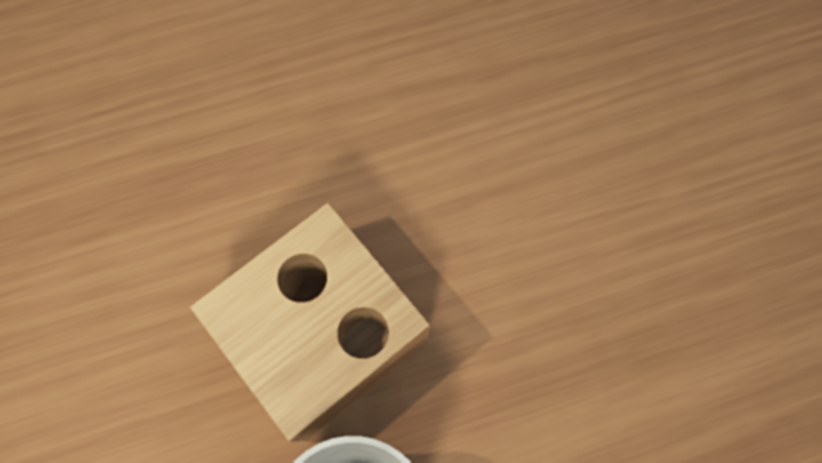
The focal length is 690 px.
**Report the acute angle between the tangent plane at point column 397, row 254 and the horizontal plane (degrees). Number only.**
0

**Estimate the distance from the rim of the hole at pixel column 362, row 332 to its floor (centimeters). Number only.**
4.7

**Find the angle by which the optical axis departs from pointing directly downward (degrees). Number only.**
17

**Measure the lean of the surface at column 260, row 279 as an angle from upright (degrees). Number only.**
90

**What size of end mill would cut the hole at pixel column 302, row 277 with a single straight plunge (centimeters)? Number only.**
3.2

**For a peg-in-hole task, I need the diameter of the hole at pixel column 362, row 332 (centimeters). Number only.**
3.2

